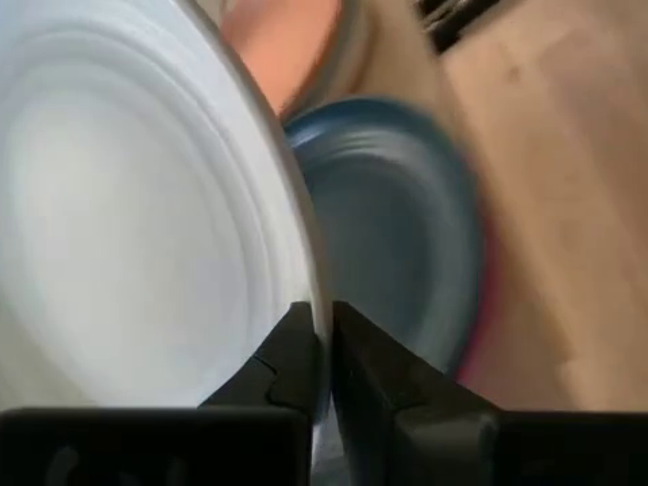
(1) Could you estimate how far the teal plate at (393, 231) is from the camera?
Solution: About 22.5 cm from the camera.
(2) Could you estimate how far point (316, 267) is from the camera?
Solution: About 8.9 cm from the camera.
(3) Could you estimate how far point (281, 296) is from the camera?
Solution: About 11.7 cm from the camera.
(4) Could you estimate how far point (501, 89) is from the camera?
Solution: About 39.6 cm from the camera.
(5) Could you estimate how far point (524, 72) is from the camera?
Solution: About 38.7 cm from the camera.
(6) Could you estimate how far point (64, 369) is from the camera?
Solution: About 16.0 cm from the camera.
